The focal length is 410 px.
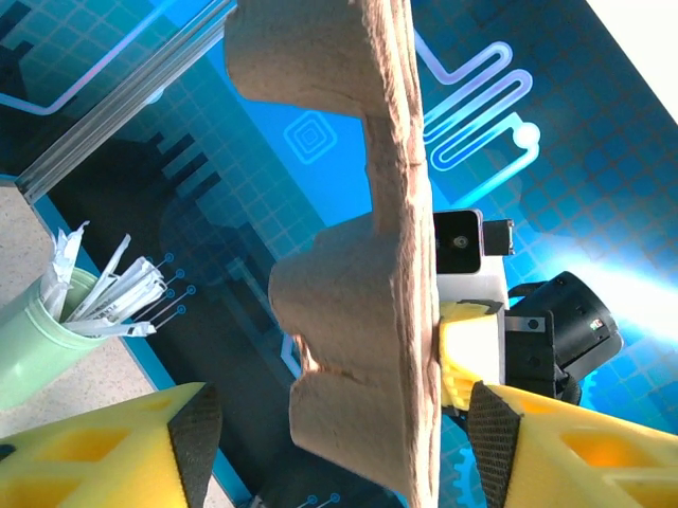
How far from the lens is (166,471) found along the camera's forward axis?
2.68 inches

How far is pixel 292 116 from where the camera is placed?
71.7cm

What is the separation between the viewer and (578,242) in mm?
664

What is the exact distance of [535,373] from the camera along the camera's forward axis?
0.233 m

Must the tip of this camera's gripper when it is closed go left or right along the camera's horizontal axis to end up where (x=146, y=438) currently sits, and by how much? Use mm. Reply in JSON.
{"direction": "left", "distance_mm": 32}

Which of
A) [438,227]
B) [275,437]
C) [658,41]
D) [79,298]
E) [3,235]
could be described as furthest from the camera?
[275,437]

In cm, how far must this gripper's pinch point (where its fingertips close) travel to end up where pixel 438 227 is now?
19.1

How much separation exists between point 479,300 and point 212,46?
68.9 centimetres

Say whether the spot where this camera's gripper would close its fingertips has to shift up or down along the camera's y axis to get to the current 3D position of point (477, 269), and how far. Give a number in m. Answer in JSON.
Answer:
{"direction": "up", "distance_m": 0.024}

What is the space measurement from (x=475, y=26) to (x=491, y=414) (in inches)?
28.74

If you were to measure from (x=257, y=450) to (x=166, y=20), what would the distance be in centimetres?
76.2

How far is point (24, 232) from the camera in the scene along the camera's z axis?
68.7 cm

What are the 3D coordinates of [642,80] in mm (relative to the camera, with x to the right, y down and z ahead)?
(471, -268, 633)

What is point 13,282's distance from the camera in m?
0.608

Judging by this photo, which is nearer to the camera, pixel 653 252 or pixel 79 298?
pixel 79 298

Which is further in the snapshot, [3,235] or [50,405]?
[3,235]

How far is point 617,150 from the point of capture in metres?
0.645

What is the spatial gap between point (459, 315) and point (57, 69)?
70.8 cm

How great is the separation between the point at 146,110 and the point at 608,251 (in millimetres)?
835

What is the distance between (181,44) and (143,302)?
462 millimetres

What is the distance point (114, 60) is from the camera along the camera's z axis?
2.186ft

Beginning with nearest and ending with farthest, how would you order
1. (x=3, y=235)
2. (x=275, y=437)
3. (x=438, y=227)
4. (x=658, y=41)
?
(x=438, y=227), (x=658, y=41), (x=3, y=235), (x=275, y=437)

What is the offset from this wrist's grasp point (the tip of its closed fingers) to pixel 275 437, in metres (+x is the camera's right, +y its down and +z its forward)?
(-0.117, 0.305, 0.663)

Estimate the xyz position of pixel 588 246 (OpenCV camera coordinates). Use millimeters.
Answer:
(404, -12, 662)

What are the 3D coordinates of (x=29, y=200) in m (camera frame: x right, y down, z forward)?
(-0.569, -0.097, 0.748)

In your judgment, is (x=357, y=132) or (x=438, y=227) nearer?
(x=438, y=227)

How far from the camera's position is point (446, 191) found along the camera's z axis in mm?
688
